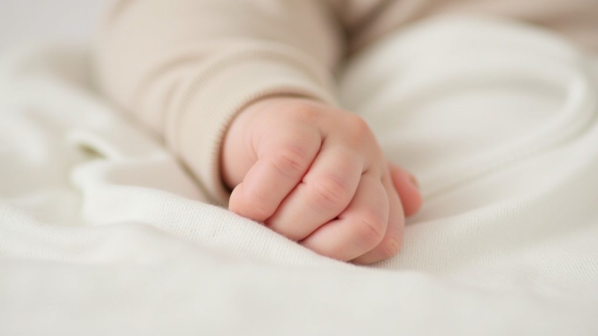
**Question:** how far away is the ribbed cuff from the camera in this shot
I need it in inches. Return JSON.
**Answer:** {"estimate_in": 8.2}

